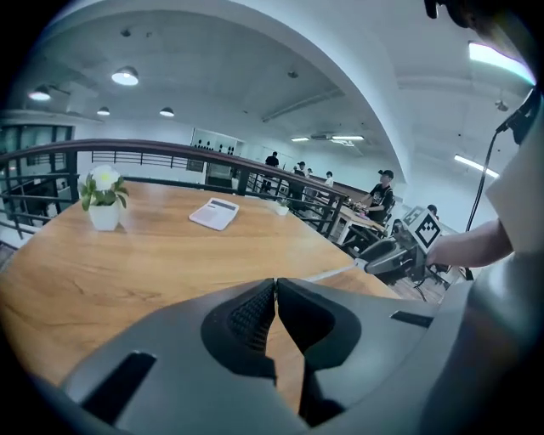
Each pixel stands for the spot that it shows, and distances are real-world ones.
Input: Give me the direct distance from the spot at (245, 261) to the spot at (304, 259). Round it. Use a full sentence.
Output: As the crow flies, the spot at (245, 261) to the spot at (304, 259) is 0.18m.
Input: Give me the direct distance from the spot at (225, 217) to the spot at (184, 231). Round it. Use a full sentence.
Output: As the crow flies, the spot at (225, 217) to the spot at (184, 231) is 0.14m.
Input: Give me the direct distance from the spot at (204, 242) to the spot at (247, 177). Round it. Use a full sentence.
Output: As the crow flies, the spot at (204, 242) to the spot at (247, 177) is 0.68m.
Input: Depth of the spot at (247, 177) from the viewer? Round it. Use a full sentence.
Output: The z-distance from the camera to the spot at (247, 177) is 0.88m.
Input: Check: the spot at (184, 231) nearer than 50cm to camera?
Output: yes
